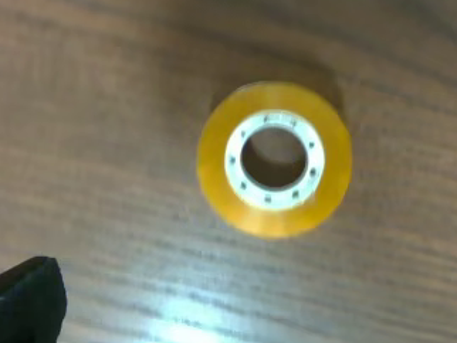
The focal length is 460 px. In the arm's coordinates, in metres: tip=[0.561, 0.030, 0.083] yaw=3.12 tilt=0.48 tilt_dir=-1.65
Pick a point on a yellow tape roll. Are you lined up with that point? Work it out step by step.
Yellow tape roll: pixel (274, 211)
Spot straight below the gripper: (264, 218)
Offset right in the picture ≈ 0.003 m
Offset up in the picture ≈ 0.002 m
Picture right, in the arm's axes = (cos(yaw), sin(yaw)) = (cos(3.12), sin(3.12)) = (-1.000, 0.022)
Picture up, in the arm's axes = (-sin(yaw), cos(yaw)) = (-0.022, -1.000)
Move = offset right × picture right + offset up × picture up = 0.003 × (-1.000, 0.022) + 0.002 × (-0.022, -1.000) = (-0.003, -0.002) m
Target = tip + move = (0.561, 0.030) + (-0.003, -0.002) = (0.558, 0.028) m
Length of the move = √((-0.003)² + (-0.002)²) = 0.004 m
Lined up (within 0.02 m)? 0.004 < 0.02, so yes
